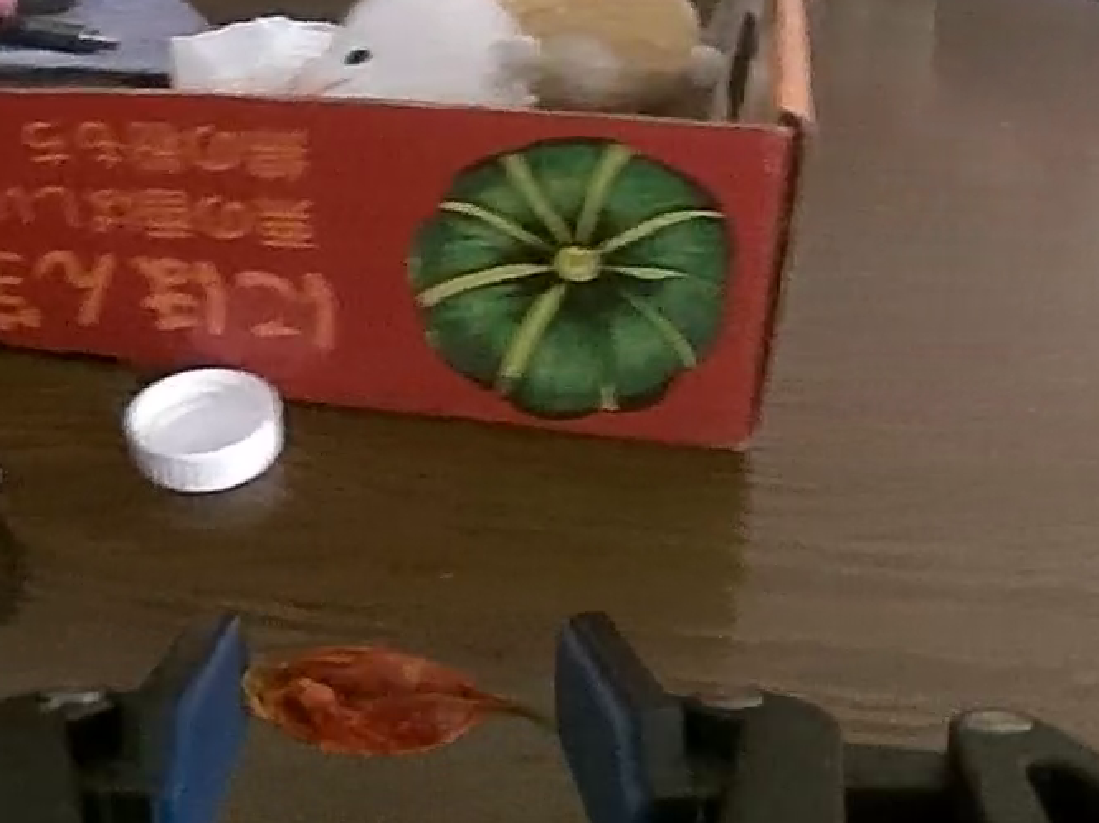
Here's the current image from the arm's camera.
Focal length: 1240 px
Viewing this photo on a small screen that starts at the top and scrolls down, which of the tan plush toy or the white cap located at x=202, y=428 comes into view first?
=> the tan plush toy
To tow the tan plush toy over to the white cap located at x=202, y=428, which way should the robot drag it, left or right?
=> left
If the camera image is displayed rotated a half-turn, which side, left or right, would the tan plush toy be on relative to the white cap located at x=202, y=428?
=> left
